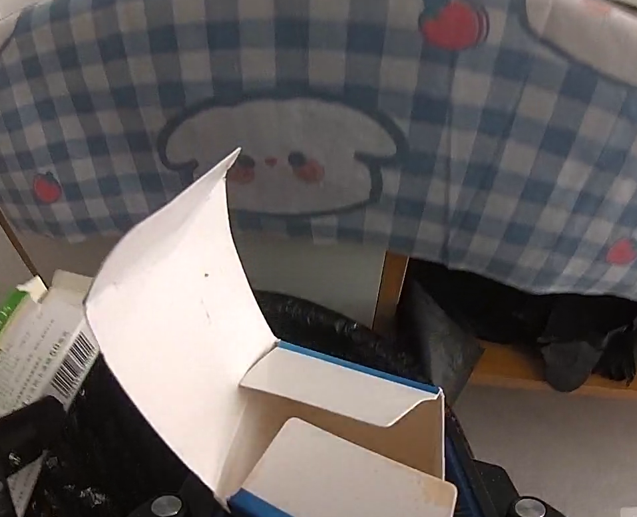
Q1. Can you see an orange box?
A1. no

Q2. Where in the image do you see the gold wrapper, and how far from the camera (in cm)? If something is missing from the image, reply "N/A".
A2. N/A

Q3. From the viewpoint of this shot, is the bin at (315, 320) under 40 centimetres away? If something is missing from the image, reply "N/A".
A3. yes

